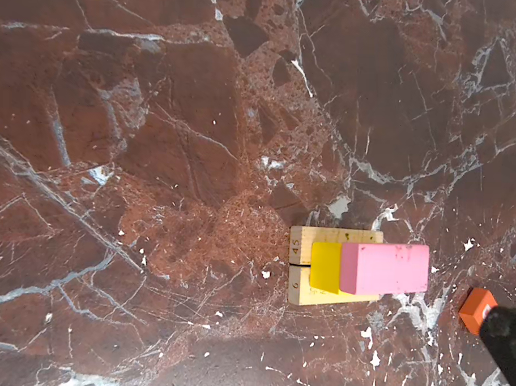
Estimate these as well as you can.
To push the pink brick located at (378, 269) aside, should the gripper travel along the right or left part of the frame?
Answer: Right
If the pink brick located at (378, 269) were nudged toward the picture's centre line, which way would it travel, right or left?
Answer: Left
